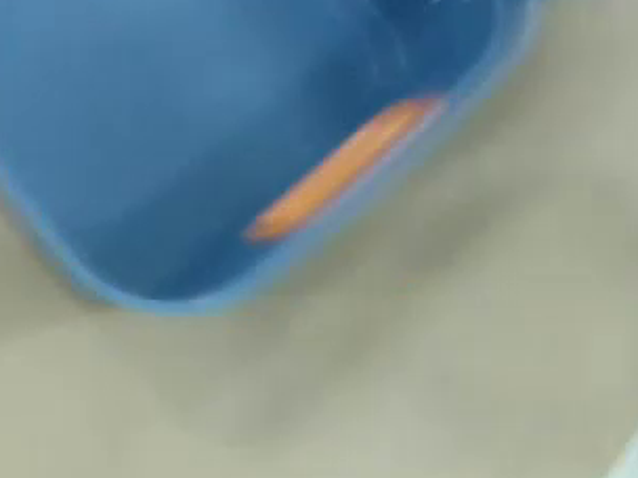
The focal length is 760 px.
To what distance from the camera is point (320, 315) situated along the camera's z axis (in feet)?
1.10

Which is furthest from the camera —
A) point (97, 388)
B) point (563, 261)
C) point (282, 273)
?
point (563, 261)

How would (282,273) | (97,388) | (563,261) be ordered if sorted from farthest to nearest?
(563,261) > (282,273) > (97,388)

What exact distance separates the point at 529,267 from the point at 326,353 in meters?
0.13

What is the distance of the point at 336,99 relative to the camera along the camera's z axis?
1.142 ft

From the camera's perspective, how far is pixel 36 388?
27.9 cm

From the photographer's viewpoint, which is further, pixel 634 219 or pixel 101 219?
pixel 634 219

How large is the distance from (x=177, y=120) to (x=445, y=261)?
0.15m

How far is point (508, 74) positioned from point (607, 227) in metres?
0.10

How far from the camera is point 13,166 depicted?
0.28 meters

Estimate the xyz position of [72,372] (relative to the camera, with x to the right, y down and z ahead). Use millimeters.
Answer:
(-97, 52, 286)

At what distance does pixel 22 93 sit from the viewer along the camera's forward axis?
287 mm

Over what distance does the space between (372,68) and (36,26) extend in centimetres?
15.4

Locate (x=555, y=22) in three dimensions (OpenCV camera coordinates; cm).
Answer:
(14.3, -12.9, 42.9)

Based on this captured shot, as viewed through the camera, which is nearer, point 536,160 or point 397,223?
point 397,223

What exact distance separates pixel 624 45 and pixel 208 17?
27.8 centimetres

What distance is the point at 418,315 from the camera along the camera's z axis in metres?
0.36

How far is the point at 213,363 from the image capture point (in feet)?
1.02

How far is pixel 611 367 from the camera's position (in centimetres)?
41.4

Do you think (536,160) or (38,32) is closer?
(38,32)

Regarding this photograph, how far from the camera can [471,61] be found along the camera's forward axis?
0.27 meters

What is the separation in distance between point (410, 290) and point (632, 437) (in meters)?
0.18

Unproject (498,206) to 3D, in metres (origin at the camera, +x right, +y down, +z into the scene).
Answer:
(0.093, -0.018, 0.388)
